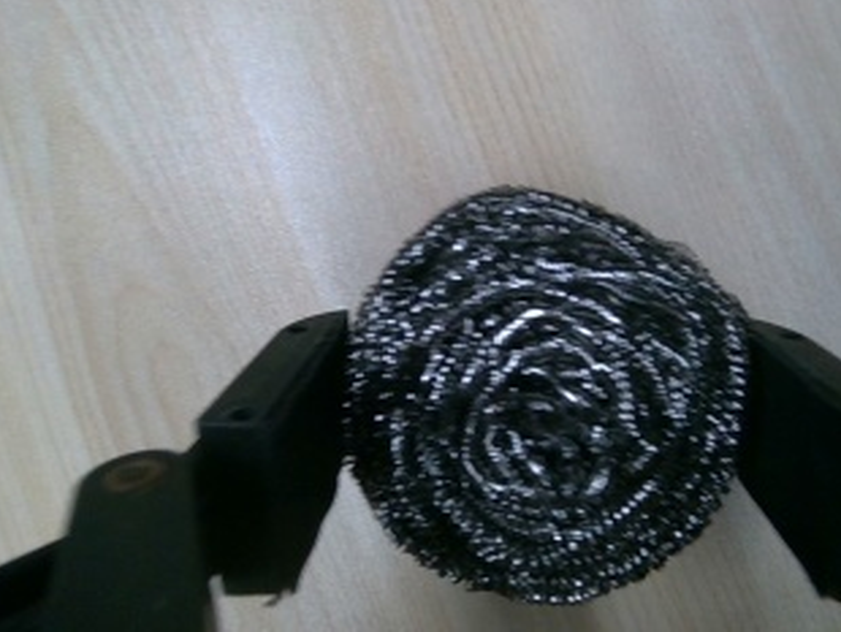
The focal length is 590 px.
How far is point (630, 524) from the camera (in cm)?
6.7
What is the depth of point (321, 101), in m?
0.114
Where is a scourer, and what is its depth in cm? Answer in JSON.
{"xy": [552, 348], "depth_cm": 6.3}
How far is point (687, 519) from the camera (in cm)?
6.8
